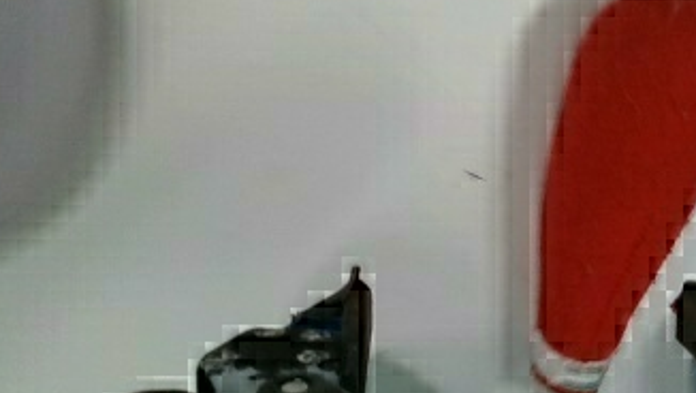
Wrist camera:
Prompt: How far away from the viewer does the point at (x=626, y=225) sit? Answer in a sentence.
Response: The point at (x=626, y=225) lies at roughly 0.233 meters from the camera.

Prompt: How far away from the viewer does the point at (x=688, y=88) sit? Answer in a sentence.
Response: The point at (x=688, y=88) lies at roughly 0.230 meters from the camera.

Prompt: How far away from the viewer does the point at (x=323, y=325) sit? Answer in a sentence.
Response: The point at (x=323, y=325) lies at roughly 0.131 meters from the camera.

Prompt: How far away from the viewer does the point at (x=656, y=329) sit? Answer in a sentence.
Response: The point at (x=656, y=329) lies at roughly 0.253 meters from the camera.

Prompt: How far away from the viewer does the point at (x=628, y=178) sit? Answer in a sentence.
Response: The point at (x=628, y=178) lies at roughly 0.232 meters from the camera.

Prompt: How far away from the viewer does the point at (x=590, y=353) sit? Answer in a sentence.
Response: The point at (x=590, y=353) lies at roughly 0.237 meters from the camera.

